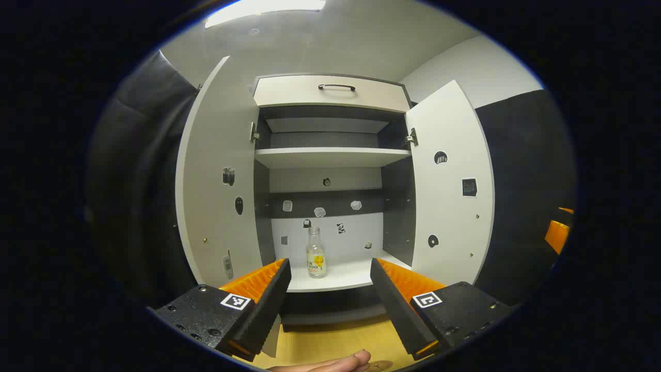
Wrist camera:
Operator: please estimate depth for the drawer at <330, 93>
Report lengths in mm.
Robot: It's about 429 millimeters away.
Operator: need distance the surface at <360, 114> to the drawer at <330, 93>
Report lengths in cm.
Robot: Just about 12.9 centimeters.
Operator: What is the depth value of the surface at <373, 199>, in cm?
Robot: About 68.8 centimeters.
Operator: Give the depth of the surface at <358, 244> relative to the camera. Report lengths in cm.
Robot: Estimated at 67.4 centimeters.
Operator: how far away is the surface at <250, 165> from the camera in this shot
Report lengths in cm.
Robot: 36.8 centimeters or so.
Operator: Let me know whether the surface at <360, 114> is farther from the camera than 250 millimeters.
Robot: yes
